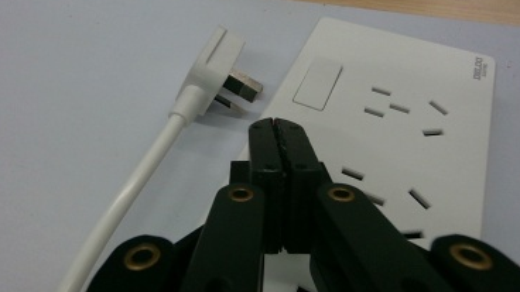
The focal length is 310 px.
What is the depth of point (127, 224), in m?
0.133
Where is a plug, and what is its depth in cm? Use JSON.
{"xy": [212, 74], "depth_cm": 13.7}
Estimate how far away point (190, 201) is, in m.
0.137
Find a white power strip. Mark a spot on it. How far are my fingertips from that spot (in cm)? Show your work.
Where the fingertips would meet: pixel (271, 143), depth: about 11.2 cm
White power strip: pixel (385, 93), depth: about 13.4 cm
Forward = object depth - fingertip depth = 13.4 - 11.2 = 2.2 cm
Right of the fingertips: about 5.2 cm
Down from the fingertips: about -2.0 cm
Distance = sqrt(forward^2 + right^2 + down^2) = sqrt(2.2^2 + 5.2^2 + (-2.0)^2) = 6.0 cm
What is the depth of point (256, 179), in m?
0.076
